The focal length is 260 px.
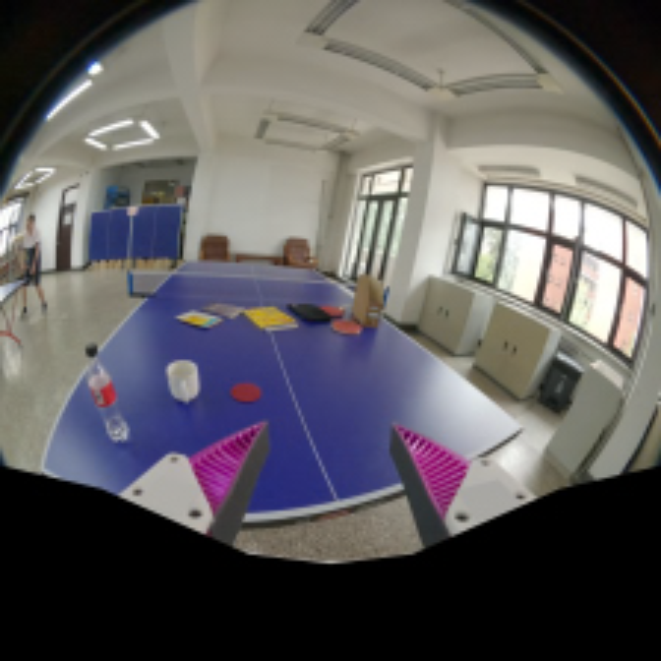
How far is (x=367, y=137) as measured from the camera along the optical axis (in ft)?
14.569

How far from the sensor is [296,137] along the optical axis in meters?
4.928

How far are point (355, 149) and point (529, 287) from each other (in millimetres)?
5199

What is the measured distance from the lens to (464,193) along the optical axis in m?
3.461

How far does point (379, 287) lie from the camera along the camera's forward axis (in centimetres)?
142.6

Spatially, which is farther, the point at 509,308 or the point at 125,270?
the point at 125,270

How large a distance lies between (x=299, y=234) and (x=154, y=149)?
499.9 cm

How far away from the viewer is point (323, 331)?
4.122 feet

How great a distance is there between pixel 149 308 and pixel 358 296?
1238 mm

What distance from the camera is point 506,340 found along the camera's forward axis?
256.9cm

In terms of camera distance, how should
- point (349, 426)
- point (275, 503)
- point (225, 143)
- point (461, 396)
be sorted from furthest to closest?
point (225, 143)
point (461, 396)
point (349, 426)
point (275, 503)

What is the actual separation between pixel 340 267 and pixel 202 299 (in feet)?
18.053

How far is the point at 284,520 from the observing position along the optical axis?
0.375 m

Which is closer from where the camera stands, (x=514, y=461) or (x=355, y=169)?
(x=514, y=461)

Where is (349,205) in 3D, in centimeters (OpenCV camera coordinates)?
(48.0, -319.7, 608.7)

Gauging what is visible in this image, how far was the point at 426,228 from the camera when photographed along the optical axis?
10.964ft

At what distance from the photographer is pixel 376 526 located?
40.42 inches

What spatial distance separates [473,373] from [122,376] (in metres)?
3.362

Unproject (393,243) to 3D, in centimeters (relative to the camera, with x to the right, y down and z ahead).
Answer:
(126.7, -173.3, 489.5)

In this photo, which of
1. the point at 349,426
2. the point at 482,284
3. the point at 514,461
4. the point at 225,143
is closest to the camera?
the point at 349,426

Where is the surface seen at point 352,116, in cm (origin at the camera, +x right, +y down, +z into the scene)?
(29.6, -291.3, 259.7)

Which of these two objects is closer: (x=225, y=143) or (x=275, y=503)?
(x=275, y=503)

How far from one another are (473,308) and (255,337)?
2.908 metres
